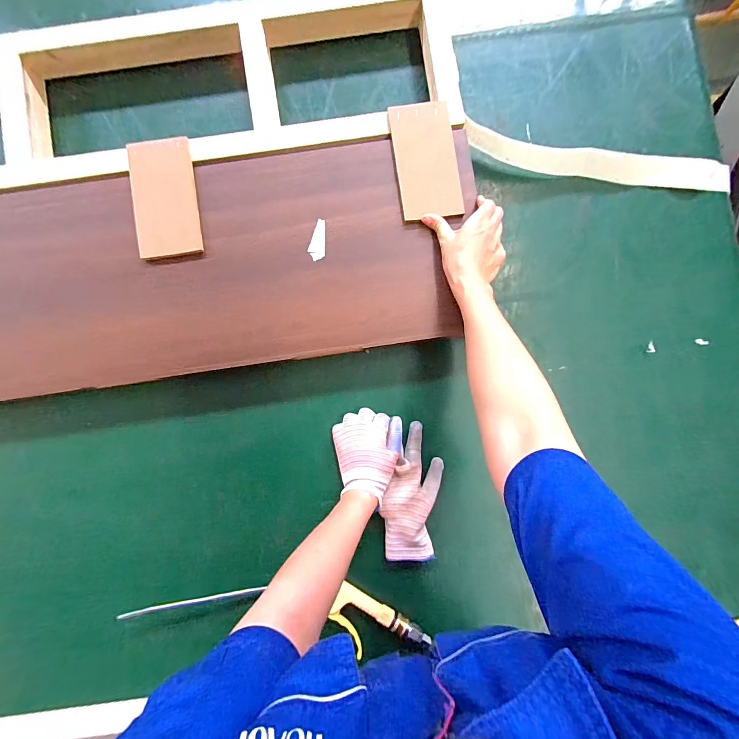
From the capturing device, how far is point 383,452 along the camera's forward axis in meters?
0.506

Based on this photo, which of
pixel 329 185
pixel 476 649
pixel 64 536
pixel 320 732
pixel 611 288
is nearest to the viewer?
pixel 320 732

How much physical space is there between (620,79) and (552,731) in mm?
824

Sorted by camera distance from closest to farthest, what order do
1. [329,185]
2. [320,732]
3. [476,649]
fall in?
[320,732] < [476,649] < [329,185]

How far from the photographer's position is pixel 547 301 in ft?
1.821

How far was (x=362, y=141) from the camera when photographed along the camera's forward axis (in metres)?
0.516

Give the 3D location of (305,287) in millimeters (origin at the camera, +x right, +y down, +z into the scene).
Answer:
(-91, -116, 510)

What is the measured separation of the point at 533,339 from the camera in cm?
55.4

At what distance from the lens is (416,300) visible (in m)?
0.506

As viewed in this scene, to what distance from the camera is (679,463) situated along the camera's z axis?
1.811 feet

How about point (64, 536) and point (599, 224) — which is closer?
point (599, 224)

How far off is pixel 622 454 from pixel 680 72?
2.076ft

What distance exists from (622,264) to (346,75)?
0.535 m

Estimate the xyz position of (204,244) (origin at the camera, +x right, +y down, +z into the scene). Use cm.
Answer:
(-23.0, -17.4, 50.5)

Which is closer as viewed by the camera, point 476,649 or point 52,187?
point 476,649

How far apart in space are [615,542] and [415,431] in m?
0.307

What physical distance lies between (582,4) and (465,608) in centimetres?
96.2

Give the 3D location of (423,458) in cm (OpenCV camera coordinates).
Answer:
(8.1, 13.4, 54.3)

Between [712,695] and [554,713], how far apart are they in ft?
0.232

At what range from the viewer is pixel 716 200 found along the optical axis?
56.8 centimetres

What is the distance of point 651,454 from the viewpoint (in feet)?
1.846

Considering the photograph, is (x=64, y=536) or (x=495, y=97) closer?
(x=495, y=97)

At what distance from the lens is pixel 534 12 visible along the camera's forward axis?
0.575 m
